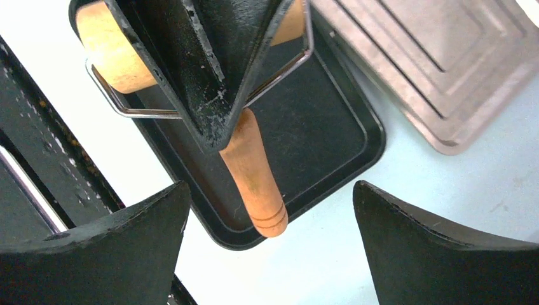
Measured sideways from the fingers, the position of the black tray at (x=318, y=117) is 0.059m to the right.
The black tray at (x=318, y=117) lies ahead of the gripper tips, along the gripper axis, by 0.171m.
